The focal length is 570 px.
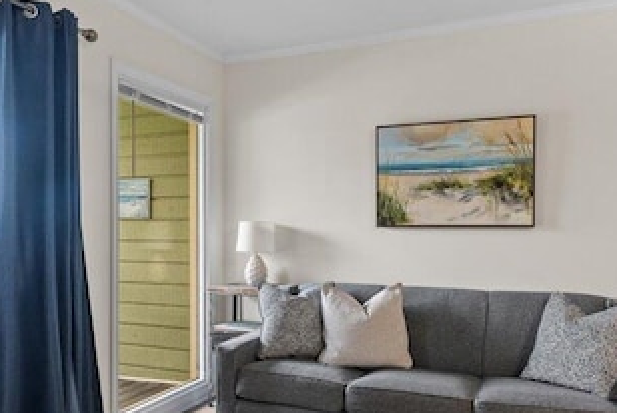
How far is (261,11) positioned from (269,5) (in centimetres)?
11

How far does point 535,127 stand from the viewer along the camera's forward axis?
351 centimetres

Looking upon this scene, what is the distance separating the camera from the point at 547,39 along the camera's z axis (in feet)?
11.5

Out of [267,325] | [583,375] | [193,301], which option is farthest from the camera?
[193,301]

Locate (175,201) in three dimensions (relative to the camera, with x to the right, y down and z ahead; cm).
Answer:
(-104, -4, 448)

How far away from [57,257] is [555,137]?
9.60 feet

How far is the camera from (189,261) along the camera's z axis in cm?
441

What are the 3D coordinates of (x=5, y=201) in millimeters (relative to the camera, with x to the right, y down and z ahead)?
(-1336, -21, 2539)

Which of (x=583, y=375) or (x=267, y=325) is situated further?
(x=267, y=325)

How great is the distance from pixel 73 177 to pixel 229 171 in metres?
1.70

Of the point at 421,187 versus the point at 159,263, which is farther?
the point at 159,263

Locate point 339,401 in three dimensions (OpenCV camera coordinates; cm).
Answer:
(16, 101, 291)

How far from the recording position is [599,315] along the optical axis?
2.80 metres

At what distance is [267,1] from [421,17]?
998 millimetres

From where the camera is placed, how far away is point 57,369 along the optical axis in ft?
8.79

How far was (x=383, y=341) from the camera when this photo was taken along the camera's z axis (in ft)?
10.4

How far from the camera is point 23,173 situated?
8.75 feet

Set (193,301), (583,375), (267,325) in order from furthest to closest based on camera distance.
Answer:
1. (193,301)
2. (267,325)
3. (583,375)

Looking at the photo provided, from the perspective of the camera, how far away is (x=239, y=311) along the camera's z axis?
4.37 meters

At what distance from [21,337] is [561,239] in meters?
3.03

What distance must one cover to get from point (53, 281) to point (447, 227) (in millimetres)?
2360

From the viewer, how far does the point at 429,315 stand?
3.38 metres

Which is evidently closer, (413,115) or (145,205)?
(413,115)
